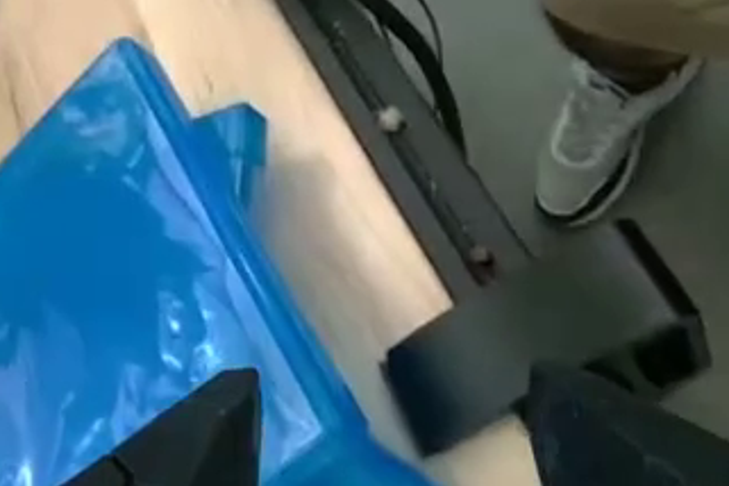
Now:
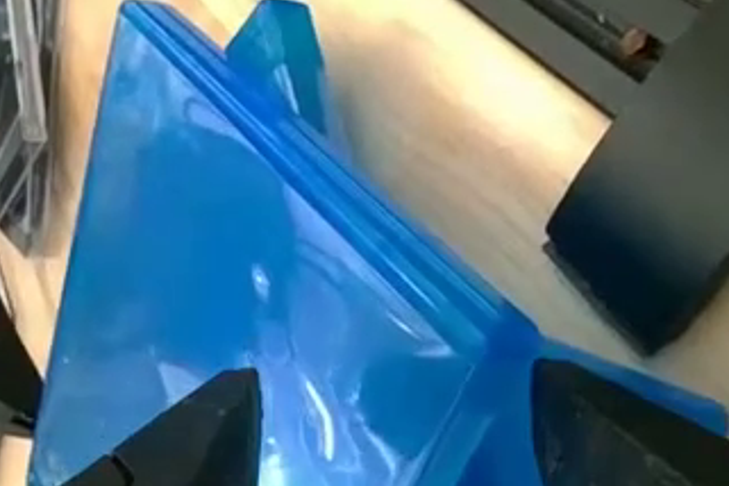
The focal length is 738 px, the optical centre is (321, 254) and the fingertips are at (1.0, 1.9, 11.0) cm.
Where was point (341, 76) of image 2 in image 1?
[271, 178]
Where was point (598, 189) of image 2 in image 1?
[429, 345]
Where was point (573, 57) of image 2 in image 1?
[440, 246]
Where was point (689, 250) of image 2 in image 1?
[472, 401]
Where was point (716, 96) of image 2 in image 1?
[521, 317]
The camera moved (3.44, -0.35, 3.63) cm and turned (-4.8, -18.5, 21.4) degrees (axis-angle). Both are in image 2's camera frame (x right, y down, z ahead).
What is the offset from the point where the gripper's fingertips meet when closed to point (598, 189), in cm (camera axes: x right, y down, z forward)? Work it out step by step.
In image 1: (429, 345)
Lens distortion: small
Without the rotation = (429, 345) rotated by (4.8, 18.5, -21.4) degrees = (705, 192)
Parallax in x = 705 - 598 = 107 px
Pixels from centre = 705 - 321 = 384 px
Depth = (focal length · move right - pixels from centre · move ahead) / parallax = (738 · 3.44 - 384 · 3.63) / 107 = (2538.72 - 1393.92) / 107 = 1144.8 / 107 = 10.7 cm
Right of the camera = (x - centre x) · depth / focal length = (598 - 321) · 10.7 / 738 = 4.0 cm
Down from the camera = (y - centre y) · depth / focal length = (189 - 254) · 10.7 / 738 = -0.9 cm
Offset = (right, down, depth) - fingertips = (4.0, -0.9, 10.7) - (1.0, 1.9, 11.0) = (3.0, -2.8, -0.3) cm
Between the fingers? no
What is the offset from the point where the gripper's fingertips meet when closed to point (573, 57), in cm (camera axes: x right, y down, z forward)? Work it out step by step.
In image 1: (440, 246)
Lens distortion: small
Without the rotation = (440, 246) rotated by (4.8, 18.5, -21.4) degrees = (678, 85)
Parallax in x = 678 - 573 = 105 px
Pixels from centre = 678 - 321 = 357 px
Depth = (focal length · move right - pixels from centre · move ahead) / parallax = (738 · 3.44 - 357 · 3.63) / 105 = (2538.72 - 1295.91) / 105 = 1242.81 / 105 = 11.8 cm
Right of the camera = (x - centre x) · depth / focal length = (573 - 321) · 11.8 / 738 = 4.0 cm
Down from the camera = (y - centre y) · depth / focal length = (57 - 254) · 11.8 / 738 = -3.1 cm
Offset = (right, down, depth) - fingertips = (4.0, -3.1, 11.8) - (1.0, 1.9, 11.0) = (3.0, -5.0, 0.8) cm
Between the fingers? no
